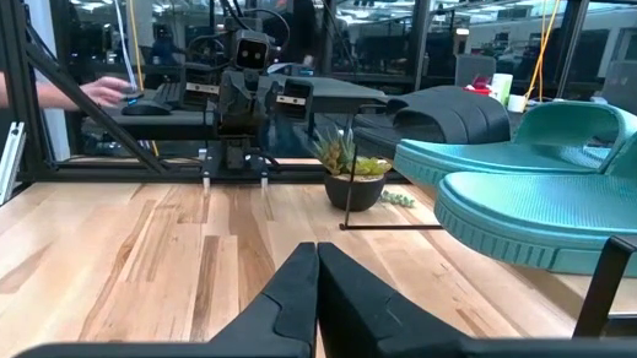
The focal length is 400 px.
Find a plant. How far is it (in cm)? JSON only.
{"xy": [333, 147], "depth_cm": 65.2}
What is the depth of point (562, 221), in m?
0.19
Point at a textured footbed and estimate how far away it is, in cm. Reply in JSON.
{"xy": [426, 159], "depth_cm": 27.0}
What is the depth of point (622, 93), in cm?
346.3
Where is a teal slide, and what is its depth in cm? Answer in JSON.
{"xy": [549, 151], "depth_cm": 32.1}
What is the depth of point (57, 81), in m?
0.66
